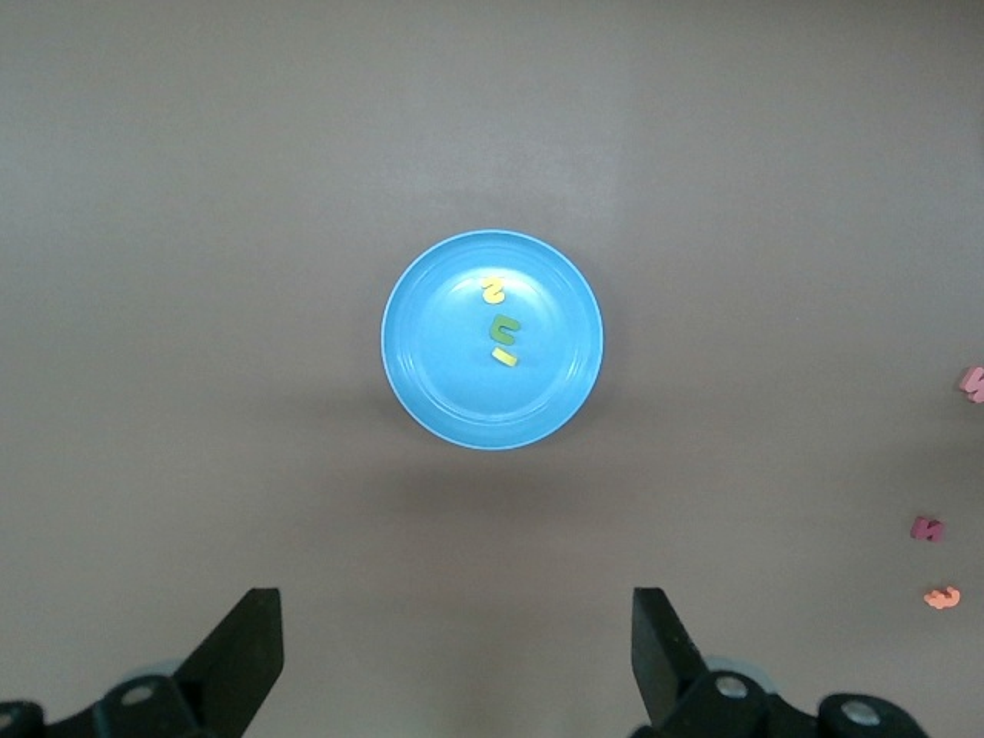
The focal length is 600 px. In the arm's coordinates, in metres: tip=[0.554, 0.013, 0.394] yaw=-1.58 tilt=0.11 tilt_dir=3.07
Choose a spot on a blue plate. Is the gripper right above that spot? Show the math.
Blue plate: pixel (446, 371)
Where the gripper would land: (488, 359)
Gap right in the picture: about -0.038 m
Gap up in the picture: about -0.009 m
Picture right, in the arm's axes = (cos(yaw), sin(yaw)) = (cos(-1.58), sin(-1.58)) = (-0.009, -1.000)
Picture up, in the arm's axes = (-sin(yaw), cos(yaw)) = (1.000, -0.009)
Move = gap right * picture right + gap up * picture up = -0.038 * (-0.009, -1.000) + (-0.009) * (1.000, -0.009) = (-0.009, 0.038) m
New position = tip + move = (0.554, 0.013) + (-0.009, 0.038) = (0.545, 0.051) m
Length of the move = sqrt((-0.009)^2 + 0.038^2) = 0.039 m
Lined up (within 0.02 m)? 0.039 >= 0.02, so no
